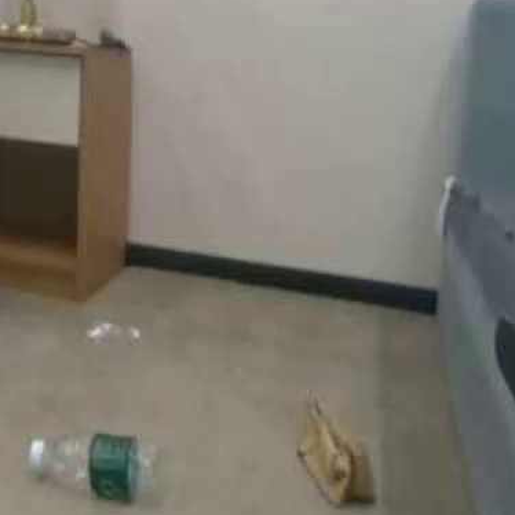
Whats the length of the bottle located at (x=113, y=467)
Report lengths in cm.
17.1 cm
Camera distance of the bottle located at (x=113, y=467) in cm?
88.8 cm
